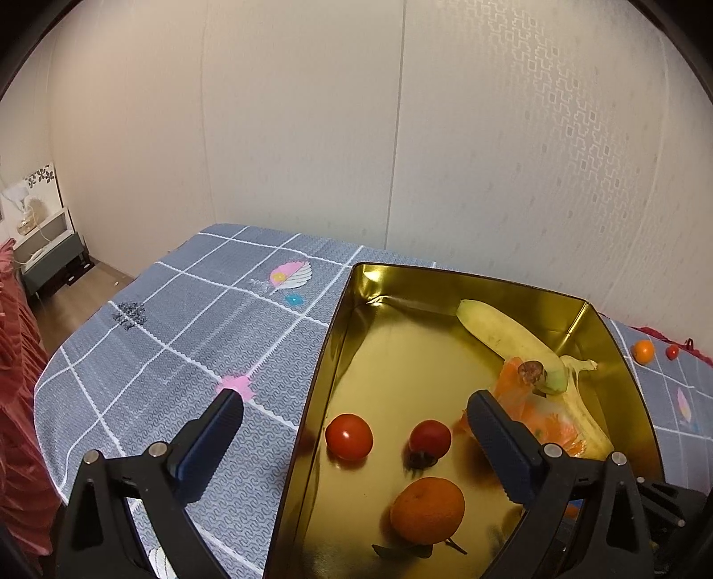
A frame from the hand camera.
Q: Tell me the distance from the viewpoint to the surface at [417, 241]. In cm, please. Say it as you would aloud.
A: Forty centimetres
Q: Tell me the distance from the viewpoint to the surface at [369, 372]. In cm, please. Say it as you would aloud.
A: Twenty-two centimetres
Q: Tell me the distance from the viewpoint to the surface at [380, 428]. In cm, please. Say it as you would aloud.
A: Eighteen centimetres
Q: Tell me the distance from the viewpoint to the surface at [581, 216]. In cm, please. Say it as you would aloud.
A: Twenty-seven centimetres
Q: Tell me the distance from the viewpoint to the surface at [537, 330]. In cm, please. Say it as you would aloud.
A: Twenty-six centimetres
